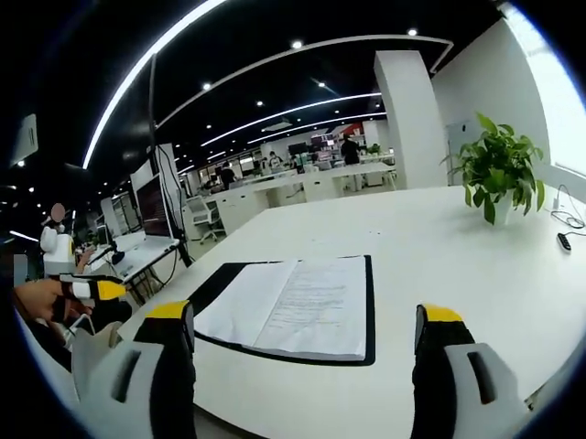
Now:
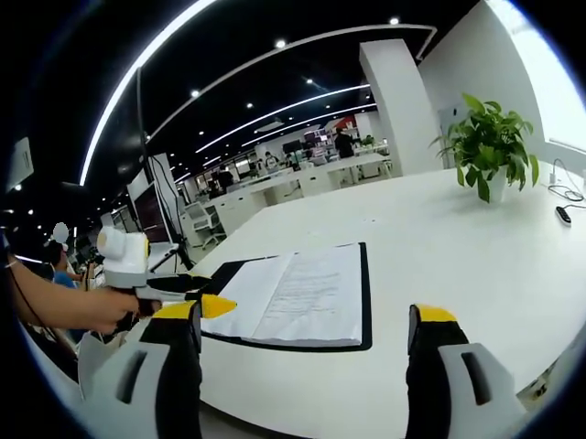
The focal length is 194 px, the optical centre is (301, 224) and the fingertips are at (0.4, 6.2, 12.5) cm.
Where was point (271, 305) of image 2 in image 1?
[274, 314]
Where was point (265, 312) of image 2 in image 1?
[267, 320]
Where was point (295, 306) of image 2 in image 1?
[299, 317]
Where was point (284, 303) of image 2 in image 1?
[287, 312]
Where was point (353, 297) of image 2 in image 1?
[358, 312]
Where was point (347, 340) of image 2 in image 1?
[351, 355]
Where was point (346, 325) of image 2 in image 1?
[351, 340]
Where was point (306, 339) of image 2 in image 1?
[310, 352]
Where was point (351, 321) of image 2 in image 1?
[355, 336]
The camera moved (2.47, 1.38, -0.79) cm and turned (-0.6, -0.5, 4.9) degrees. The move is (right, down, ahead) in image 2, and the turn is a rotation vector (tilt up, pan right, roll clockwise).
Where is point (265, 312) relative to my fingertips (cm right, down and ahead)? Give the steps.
In image 1: (267, 320)
Lens distortion: too large to triangulate
Depth ≈ 34.8 cm
Right of the camera ≈ -7.1 cm
Down from the camera ≈ 17.3 cm
From the fingertips = (right, down, depth) - fingertips = (-7.1, 17.3, 34.8) - (0.4, 6.2, 12.5) = (-7.5, 11.1, 22.3) cm
Between the fingers? no
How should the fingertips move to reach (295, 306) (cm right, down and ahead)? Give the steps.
In image 1: (299, 317)
Lens distortion: small
Corrected for the turn = (299, 317) rotated by (0.6, 0.5, -4.9) degrees = (309, 314)
Disparity in x = 309 - 295 = 14 px
Pixels from centre = 309 - 301 = 8 px
Depth = (focal length × move right - pixels from centre × move ahead) / disparity = (194 × 2.47 - 8 × (-0.79)) / 14 = (479.18 - (-6.32)) / 14 = 485.5 / 14 = 34.7 cm
Right of the camera ≈ -1.1 cm
Down from the camera ≈ 15.7 cm
From the fingertips = (right, down, depth) - fingertips = (-1.1, 15.7, 34.7) - (0.4, 6.2, 12.5) = (-1.5, 9.5, 22.2) cm
Between the fingers? no
